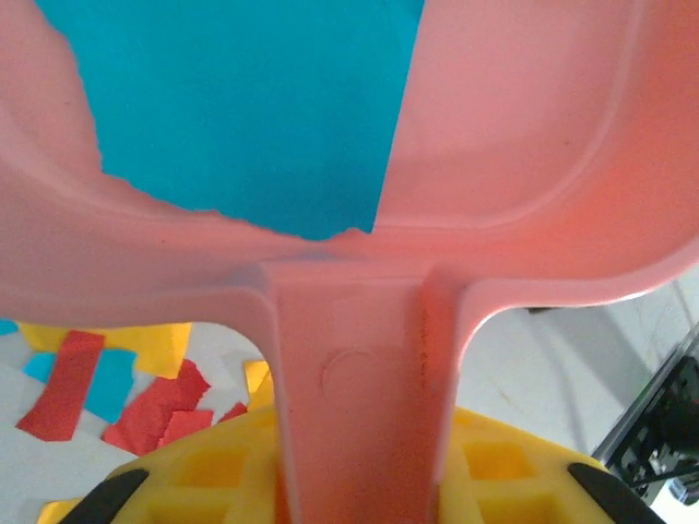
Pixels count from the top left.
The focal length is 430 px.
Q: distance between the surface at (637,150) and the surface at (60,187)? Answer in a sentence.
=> In the real scene, the surface at (637,150) and the surface at (60,187) are separated by 0.11 m, point to point.
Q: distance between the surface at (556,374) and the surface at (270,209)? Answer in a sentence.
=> In the real scene, the surface at (556,374) and the surface at (270,209) are separated by 0.46 m, point to point.
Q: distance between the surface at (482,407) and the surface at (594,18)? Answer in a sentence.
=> In the real scene, the surface at (482,407) and the surface at (594,18) are separated by 0.38 m, point to point.
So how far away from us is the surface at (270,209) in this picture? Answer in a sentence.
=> The image puts the surface at (270,209) at a depth of 0.08 m.
